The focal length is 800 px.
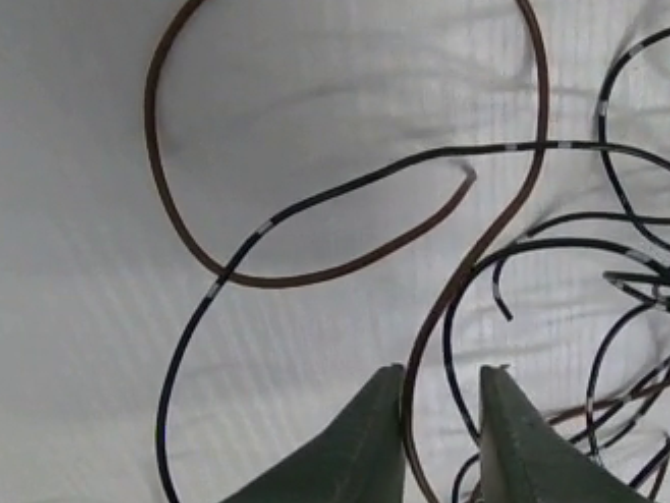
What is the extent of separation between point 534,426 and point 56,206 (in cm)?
10.2

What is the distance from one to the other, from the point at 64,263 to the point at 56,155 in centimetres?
2.4

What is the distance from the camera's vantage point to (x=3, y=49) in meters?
0.144

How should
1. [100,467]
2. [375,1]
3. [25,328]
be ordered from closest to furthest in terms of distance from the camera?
[375,1] < [25,328] < [100,467]

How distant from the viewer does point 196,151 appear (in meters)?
0.155

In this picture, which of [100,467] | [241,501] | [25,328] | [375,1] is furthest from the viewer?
[100,467]

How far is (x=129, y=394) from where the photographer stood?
186mm

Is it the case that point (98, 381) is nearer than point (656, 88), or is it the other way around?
point (656, 88)

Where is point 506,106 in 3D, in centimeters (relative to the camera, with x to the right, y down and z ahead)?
(3.3, -2.8, 15.3)

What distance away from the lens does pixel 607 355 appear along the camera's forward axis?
0.188 meters

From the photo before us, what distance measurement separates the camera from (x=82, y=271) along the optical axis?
0.168 meters

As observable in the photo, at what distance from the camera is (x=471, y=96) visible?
0.496 feet

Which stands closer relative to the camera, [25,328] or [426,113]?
[426,113]

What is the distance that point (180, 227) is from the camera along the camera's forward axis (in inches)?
6.43

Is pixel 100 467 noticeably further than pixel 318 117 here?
Yes

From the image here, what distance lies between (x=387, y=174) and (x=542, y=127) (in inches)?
1.26

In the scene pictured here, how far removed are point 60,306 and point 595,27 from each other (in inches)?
4.73

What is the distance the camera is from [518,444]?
9.8 centimetres

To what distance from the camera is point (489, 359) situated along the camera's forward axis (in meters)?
0.187

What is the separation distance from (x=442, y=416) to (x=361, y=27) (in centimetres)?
9.8

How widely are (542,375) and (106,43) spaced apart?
120 millimetres

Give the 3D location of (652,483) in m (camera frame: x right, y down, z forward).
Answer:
(0.090, 0.066, 0.214)

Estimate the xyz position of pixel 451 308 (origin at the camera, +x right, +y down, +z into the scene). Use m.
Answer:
(0.026, 0.013, 0.178)
